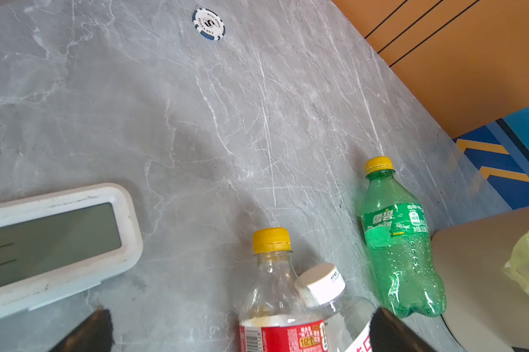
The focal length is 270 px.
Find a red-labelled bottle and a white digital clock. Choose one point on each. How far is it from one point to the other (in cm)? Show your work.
Red-labelled bottle: at (282, 350), depth ≈ 16.7 cm
White digital clock: at (39, 247), depth ≈ 14.6 cm
Gap in the image plane ≈ 15.1 cm
Depth gap = 16.7 − 14.6 = 2.1 cm
Distance = √(gap in the image plane² + depth gap²) = √(15.1² + 2.1²) = 15.2 cm
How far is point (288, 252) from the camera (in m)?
0.209
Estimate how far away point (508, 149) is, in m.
0.528
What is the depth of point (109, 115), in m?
0.219
